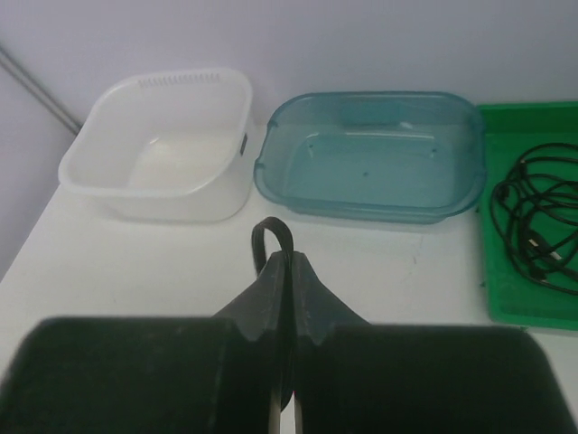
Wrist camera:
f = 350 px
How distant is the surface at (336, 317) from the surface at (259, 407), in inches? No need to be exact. 1
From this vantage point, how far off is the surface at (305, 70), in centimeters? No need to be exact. 63
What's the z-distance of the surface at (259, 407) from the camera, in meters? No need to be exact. 0.06
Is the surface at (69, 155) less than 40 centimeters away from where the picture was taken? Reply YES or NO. NO
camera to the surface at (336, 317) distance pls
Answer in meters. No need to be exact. 0.08
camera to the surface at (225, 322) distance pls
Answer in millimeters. 34
